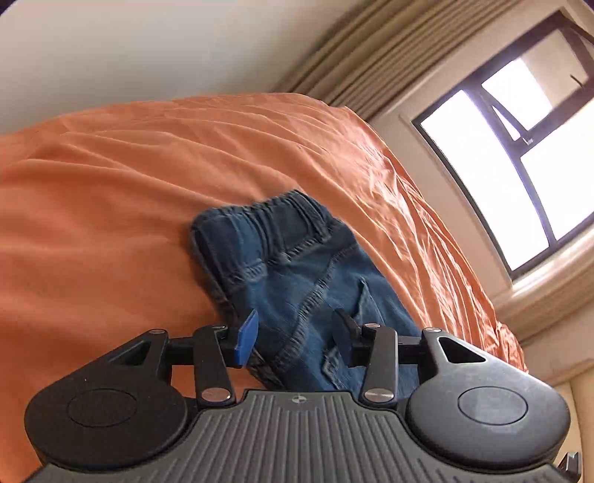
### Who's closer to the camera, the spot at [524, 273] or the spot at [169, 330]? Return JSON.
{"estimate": "spot at [169, 330]"}

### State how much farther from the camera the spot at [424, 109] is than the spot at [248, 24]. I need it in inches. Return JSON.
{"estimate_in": 22.4}

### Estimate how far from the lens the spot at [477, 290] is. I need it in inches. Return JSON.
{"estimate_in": 34.2}

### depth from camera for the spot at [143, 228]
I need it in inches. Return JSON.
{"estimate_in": 6.3}

